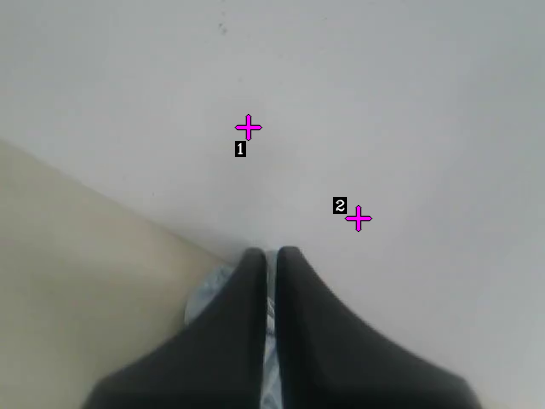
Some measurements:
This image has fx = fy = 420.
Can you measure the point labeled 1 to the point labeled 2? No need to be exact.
approx 23 cm
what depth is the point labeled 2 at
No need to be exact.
Looks like 67 cm.
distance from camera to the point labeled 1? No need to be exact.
Roughly 60 cm from the viewpoint.
